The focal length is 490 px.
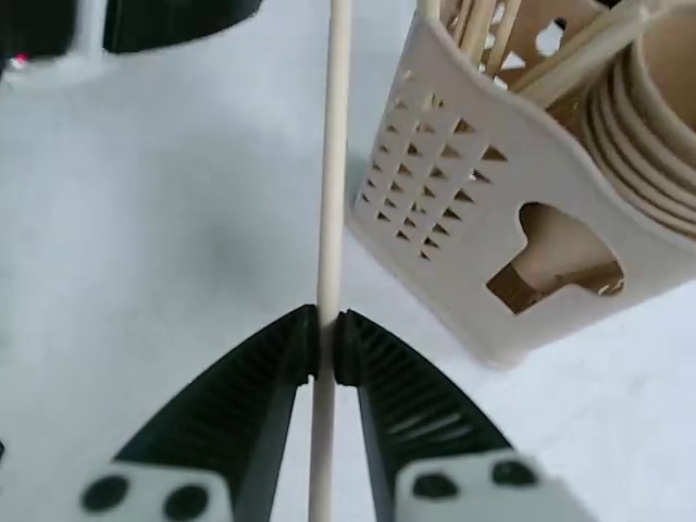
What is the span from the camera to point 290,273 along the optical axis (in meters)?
0.303

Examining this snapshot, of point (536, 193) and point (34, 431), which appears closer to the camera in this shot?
point (536, 193)

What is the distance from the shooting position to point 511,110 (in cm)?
17.0

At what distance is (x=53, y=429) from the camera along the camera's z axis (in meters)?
0.243

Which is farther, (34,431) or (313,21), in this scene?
(313,21)

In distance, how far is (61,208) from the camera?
29.2 cm

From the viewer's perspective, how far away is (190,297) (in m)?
0.284

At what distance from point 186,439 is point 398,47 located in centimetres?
39.3

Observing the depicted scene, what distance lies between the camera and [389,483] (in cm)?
7.8

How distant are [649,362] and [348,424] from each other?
0.683 feet

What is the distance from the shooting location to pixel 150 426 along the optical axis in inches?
3.46

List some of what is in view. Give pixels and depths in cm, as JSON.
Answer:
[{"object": "chopstick", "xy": [336, 132], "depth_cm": 14.1}]

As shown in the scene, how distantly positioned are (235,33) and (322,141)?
0.382 feet

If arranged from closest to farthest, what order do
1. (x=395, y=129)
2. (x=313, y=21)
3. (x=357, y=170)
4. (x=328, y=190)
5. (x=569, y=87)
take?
(x=328, y=190), (x=569, y=87), (x=395, y=129), (x=357, y=170), (x=313, y=21)

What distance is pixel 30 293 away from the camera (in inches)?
10.56

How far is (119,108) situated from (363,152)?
16.7 cm

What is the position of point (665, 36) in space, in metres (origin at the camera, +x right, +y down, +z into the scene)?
(0.105, -0.077, 0.168)

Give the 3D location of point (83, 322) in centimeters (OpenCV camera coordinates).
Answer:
(-15.0, 3.3, 26.7)
